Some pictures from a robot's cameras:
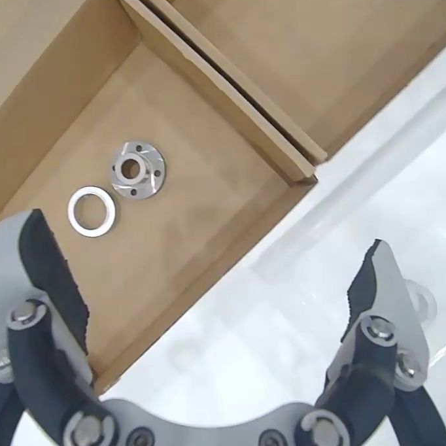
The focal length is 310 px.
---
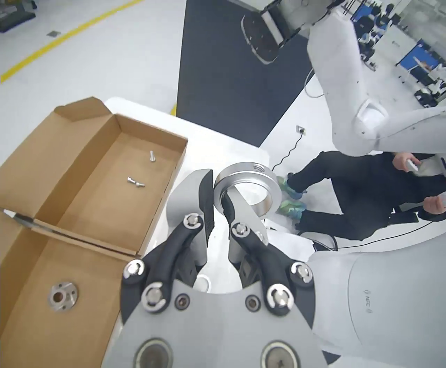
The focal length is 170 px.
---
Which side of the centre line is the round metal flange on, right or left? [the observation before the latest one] Left
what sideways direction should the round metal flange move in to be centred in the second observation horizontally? Right
